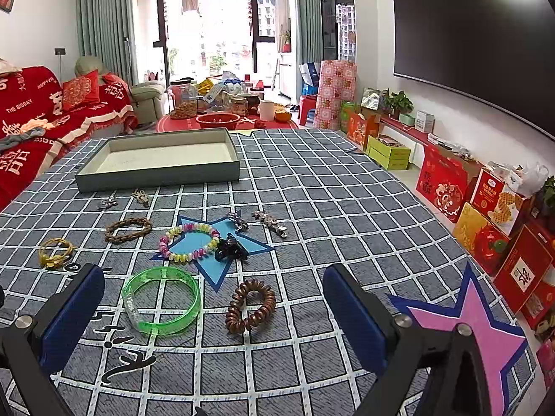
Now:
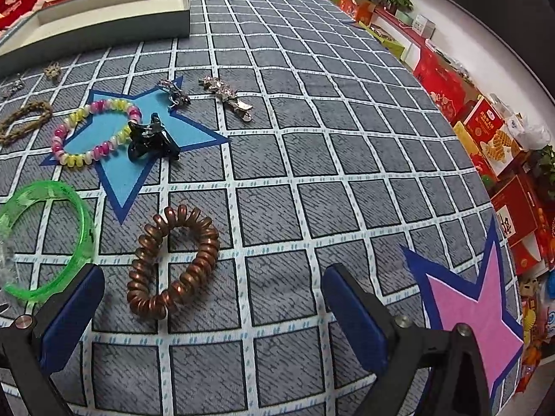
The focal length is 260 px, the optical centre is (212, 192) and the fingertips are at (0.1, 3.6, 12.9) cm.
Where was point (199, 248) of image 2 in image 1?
[264, 301]
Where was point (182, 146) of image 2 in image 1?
[248, 252]
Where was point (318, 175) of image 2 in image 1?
[328, 263]
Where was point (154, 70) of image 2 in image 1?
[220, 205]
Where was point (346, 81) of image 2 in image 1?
[347, 202]
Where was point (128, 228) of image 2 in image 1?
[221, 294]
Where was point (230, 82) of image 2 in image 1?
[271, 214]
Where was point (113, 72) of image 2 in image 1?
[191, 204]
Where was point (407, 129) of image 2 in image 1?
[391, 225]
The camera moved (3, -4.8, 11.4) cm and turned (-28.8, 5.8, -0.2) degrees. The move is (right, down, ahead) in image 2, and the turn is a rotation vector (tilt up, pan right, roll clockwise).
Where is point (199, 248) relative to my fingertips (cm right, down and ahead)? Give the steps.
In image 1: (264, 301)
Lens distortion: too large to triangulate
Depth ≈ 12.6 cm
Right of the camera = (x - centre x) · depth / focal length = (199 - 212) · 12.6 / 260 = -0.6 cm
Down from the camera = (y - centre y) · depth / focal length = (248 - 192) · 12.6 / 260 = 2.7 cm
Offset = (right, down, depth) - fingertips = (-0.6, 2.7, 12.6) - (0.1, 3.6, 12.9) = (-0.7, -0.9, -0.3) cm
Between the fingers? yes
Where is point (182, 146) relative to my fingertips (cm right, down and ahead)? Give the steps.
In image 1: (248, 252)
Lens distortion: small
Without the rotation = (248, 252) rotated by (28.8, -5.8, 0.2) degrees = (221, 118)
Parallax in x = 221 - 182 = 39 px
Pixels from centre = 221 - 212 = 9 px
Depth = (focal length · move right - pixels from centre · move ahead) / parallax = (260 · 3 - 9 · 11.4) / 39 = (780 - 102.6) / 39 = 677.4 / 39 = 17.4 cm
Right of the camera = (x - centre x) · depth / focal length = (182 - 212) · 17.4 / 260 = -2.0 cm
Down from the camera = (y - centre y) · depth / focal length = (146 - 192) · 17.4 / 260 = -3.1 cm
Offset = (right, down, depth) - fingertips = (-2.0, -3.1, 17.4) - (0.1, 3.6, 12.9) = (-2.1, -6.7, 4.5) cm
Between the fingers? no
